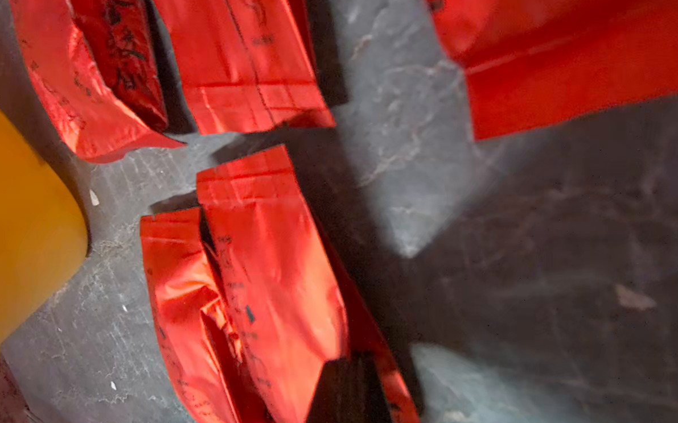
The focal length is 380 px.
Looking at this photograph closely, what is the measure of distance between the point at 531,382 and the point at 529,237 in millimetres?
34

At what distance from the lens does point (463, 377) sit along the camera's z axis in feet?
0.336

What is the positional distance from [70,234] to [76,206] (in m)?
0.015

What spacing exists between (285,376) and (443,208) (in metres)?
0.067

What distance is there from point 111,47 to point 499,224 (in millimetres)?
114

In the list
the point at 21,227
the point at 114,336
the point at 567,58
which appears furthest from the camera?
the point at 114,336

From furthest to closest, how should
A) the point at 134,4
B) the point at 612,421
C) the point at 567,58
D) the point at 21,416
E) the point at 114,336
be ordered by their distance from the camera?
the point at 21,416
the point at 114,336
the point at 134,4
the point at 612,421
the point at 567,58

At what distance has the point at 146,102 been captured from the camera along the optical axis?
115mm

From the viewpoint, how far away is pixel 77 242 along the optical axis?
208 millimetres

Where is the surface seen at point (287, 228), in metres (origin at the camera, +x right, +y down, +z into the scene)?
(-0.013, 0.003, 0.098)

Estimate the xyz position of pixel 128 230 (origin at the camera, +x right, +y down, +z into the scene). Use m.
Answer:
(-0.100, 0.007, 0.186)

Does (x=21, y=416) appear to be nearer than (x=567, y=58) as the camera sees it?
No

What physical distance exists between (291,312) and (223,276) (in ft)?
0.100

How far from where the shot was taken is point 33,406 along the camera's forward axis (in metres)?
0.554

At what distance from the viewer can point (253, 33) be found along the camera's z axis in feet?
0.279

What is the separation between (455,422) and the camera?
0.110 meters

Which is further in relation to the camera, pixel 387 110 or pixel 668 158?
pixel 387 110

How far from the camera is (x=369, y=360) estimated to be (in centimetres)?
9.5

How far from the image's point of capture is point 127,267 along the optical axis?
20.3 cm

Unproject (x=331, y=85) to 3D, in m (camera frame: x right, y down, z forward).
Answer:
(-0.002, -0.029, 0.091)

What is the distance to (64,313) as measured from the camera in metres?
0.306

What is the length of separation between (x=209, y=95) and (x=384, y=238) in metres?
0.061

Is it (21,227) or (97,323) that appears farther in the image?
(97,323)
